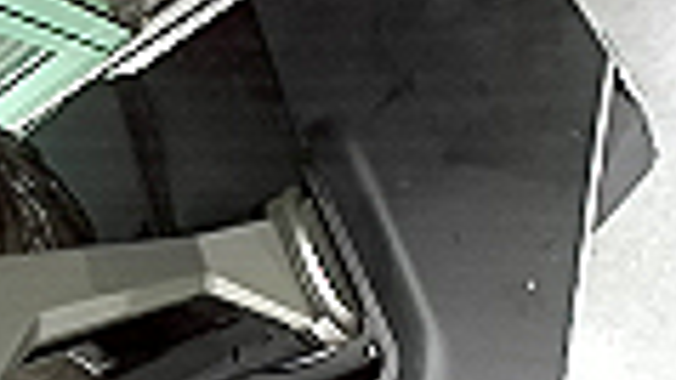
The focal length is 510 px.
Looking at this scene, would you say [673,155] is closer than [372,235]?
No

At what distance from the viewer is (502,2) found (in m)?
0.416

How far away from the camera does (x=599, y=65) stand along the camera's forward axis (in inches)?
15.25

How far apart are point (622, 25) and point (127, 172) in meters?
0.603

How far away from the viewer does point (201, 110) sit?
1.641ft

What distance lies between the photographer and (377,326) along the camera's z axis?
0.385m

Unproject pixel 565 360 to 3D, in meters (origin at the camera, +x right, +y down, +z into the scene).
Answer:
(0.155, 0.118, 0.372)

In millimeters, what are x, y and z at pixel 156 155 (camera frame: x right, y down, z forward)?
(-188, -35, 516)

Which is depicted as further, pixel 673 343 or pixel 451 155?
pixel 673 343

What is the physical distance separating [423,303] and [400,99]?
0.543ft

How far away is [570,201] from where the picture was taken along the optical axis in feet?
1.259

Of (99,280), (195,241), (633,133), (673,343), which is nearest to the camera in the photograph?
(99,280)

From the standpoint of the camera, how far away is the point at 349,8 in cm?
45.6

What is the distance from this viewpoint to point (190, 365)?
0.248 m

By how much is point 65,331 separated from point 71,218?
15.8 cm

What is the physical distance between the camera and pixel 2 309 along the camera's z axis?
162 mm

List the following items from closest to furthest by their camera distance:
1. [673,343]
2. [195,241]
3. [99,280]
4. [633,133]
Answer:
1. [99,280]
2. [195,241]
3. [633,133]
4. [673,343]

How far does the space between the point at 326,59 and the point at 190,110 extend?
0.494 ft

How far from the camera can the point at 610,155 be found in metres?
0.396

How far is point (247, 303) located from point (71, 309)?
0.122 meters

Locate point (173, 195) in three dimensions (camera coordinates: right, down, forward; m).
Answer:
(-0.165, 0.006, 0.500)

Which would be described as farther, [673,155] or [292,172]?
[673,155]

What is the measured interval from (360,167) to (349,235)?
5.8 cm
